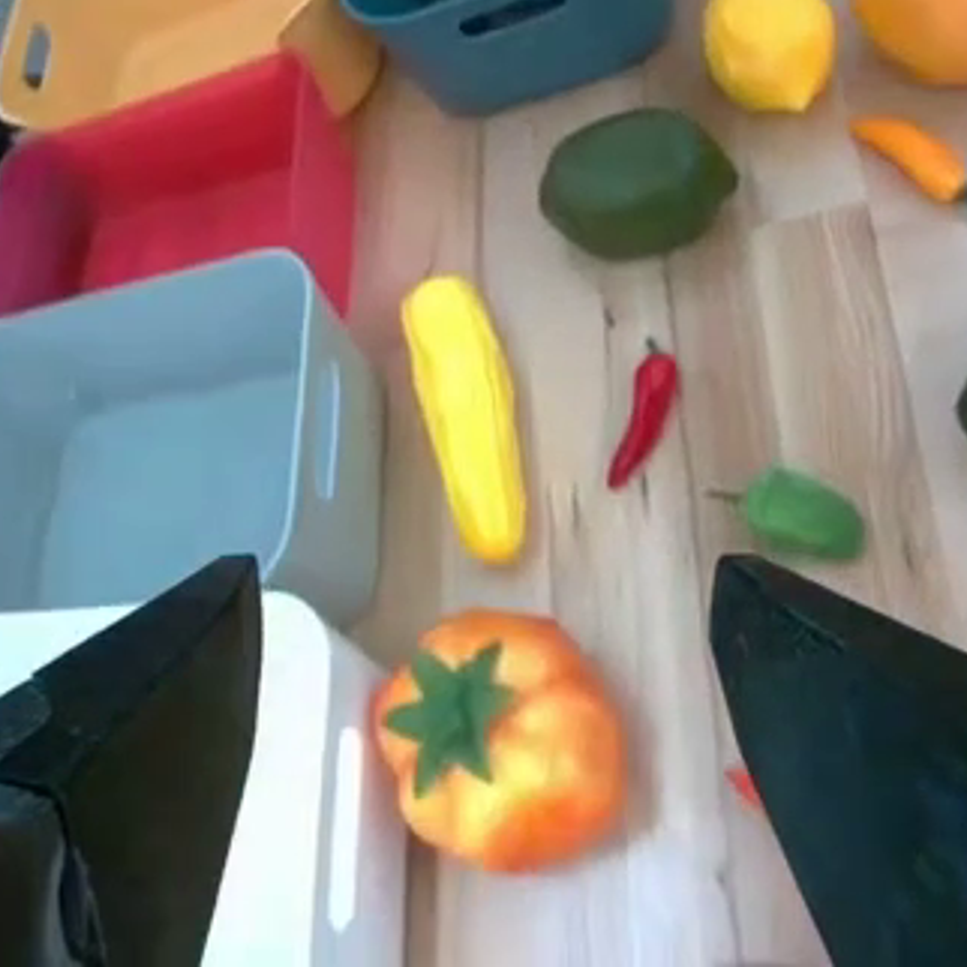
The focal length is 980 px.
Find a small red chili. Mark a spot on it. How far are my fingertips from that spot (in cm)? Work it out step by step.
Where the fingertips would meet: at (487, 607), depth ≈ 11.0 cm
Small red chili: at (659, 376), depth ≈ 36.7 cm
Ahead = object depth − fingertip depth = 36.7 − 11.0 = 25.7 cm
Right of the fingertips ≈ 8.9 cm
Down from the fingertips ≈ -4.2 cm
Distance = √(ahead² + right² + down²) = √(25.7² + 8.9² + (-4.2)²) = 27.5 cm
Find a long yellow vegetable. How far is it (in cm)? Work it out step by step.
Pixel: (463, 382)
Edge pixels: (442, 278), (499, 564)
Size in pixels = √((499 − 442)² + (564 − 278)²) = 292 px
Actual size ≈ 11.7 cm
Depth = focal length × actual size / size in pixels = 980 × 11.7 / 292 = 39.3 cm
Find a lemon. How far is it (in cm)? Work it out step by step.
Pixel: (770, 19)
Edge pixels: (707, 36), (833, 36)
Size in pixels = 833 − 707 = 126 px
Actual size ≈ 4.7 cm
Depth = focal length × actual size / size in pixels = 980 × 4.7 / 126 = 36.6 cm
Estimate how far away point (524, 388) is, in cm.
40.2
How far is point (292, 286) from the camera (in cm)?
39.1
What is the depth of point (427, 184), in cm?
47.0
